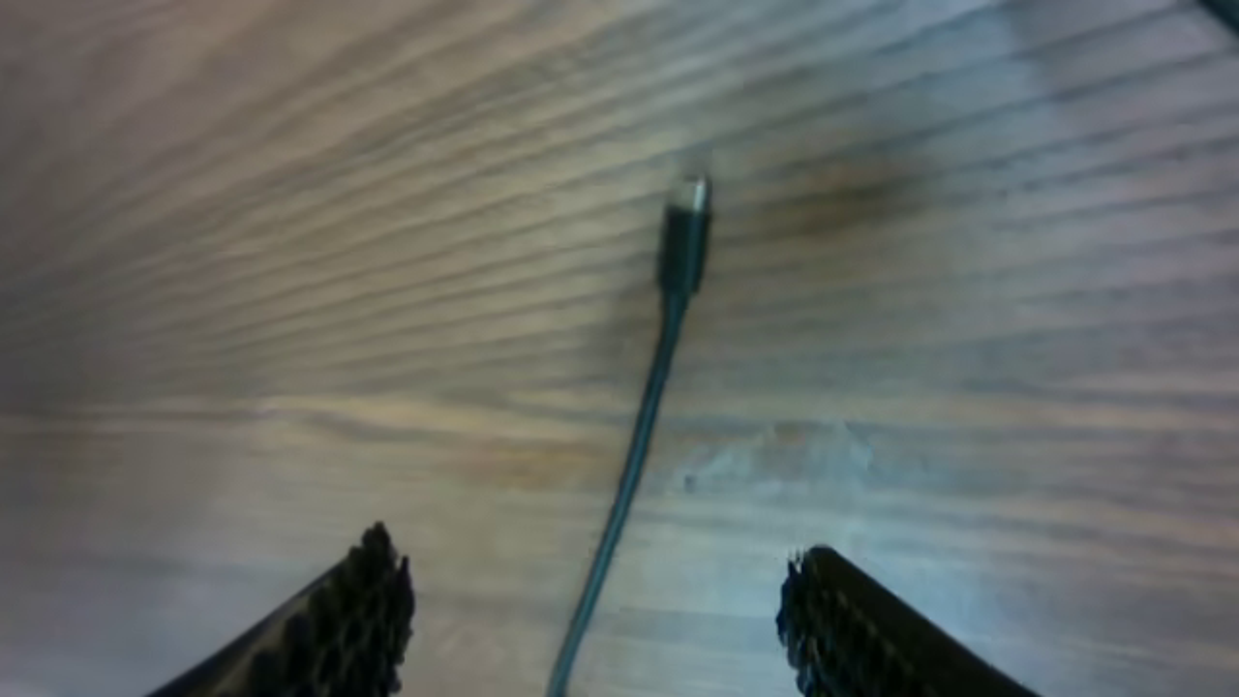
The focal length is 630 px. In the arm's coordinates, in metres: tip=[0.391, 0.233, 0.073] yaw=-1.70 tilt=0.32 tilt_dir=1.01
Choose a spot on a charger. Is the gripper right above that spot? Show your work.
Charger: pixel (635, 450)
Spot straight below the gripper: (701, 395)
Gap right in the image ≈ -0.018 m
Gap up in the image ≈ -0.018 m
Image right, in the arm's axes = (cos(yaw), sin(yaw)) = (cos(-1.70), sin(-1.70)) = (-0.129, -0.992)
Image up, in the arm's axes = (-sin(yaw), cos(yaw)) = (0.992, -0.129)
Move = gap right · image right + gap up · image up = -0.018 · (-0.129, -0.992) + (-0.018) · (0.992, -0.129) = (-0.016, 0.020) m
Target = tip + move = (0.391, 0.233) + (-0.016, 0.020) = (0.375, 0.253) m
Distance to move = √((-0.016)² + 0.020²) = 0.026 m
Lined up (within 0.02 m)? 0.026 ≥ 0.02, so no
